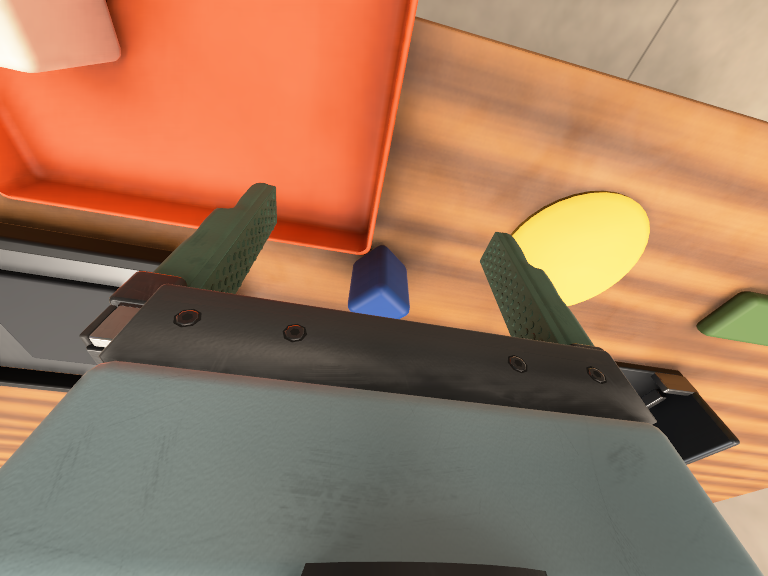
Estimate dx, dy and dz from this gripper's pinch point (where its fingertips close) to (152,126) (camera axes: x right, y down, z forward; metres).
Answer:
(-0.135, -0.062, 0.018)

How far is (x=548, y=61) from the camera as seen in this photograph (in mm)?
150

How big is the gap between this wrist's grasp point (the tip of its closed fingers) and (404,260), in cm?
8.5

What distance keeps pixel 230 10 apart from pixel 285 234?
0.110 m

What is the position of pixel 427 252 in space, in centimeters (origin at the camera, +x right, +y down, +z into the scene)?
(3.4, -2.8, 22.8)

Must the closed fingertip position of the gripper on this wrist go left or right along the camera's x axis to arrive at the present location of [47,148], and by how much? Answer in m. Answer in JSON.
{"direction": "left", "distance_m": 0.205}

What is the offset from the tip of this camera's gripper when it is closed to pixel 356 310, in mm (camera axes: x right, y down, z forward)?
(-20, 47, 43)

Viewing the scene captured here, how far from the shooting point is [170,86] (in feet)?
0.506

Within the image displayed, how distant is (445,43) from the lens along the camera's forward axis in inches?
5.72

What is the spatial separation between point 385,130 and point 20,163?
0.222 metres

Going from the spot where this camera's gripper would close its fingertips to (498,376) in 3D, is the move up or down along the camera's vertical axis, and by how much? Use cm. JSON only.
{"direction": "down", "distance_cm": 5.1}

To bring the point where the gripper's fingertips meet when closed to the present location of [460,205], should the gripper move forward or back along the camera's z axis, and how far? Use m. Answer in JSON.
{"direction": "forward", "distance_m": 0.052}

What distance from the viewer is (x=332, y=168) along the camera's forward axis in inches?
7.16

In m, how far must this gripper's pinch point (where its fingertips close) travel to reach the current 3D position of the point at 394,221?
0.063

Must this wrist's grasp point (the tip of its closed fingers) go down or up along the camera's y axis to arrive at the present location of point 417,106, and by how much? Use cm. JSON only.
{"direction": "up", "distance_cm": 7.1}

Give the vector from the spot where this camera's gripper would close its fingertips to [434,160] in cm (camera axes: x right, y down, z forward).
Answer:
(3.0, -4.9, 3.3)

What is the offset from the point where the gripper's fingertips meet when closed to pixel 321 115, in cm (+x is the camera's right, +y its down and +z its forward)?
(-3.7, -6.6, 1.3)

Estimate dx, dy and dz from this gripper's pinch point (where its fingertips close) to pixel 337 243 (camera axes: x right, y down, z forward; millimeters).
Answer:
(-33, 2, 45)

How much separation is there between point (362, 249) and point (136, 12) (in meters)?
0.156

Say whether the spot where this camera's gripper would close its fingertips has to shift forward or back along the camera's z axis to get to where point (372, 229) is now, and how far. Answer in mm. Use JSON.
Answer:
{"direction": "forward", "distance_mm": 31}
